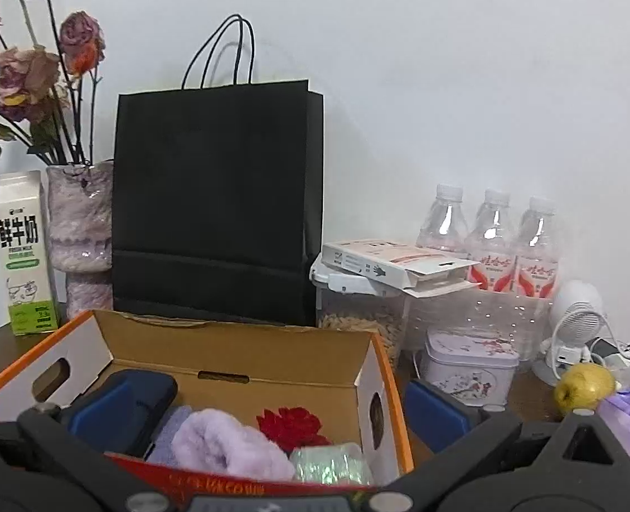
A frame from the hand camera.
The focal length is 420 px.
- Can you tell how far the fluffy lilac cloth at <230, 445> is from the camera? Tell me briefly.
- It's 0.237 m away.
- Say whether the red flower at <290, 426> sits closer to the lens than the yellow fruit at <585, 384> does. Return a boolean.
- True
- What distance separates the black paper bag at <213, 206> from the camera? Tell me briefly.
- Depth: 0.448 m.
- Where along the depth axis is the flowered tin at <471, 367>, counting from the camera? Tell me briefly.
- Looks like 0.404 m.
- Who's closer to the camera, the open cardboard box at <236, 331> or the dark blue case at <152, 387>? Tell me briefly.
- Should be the dark blue case.
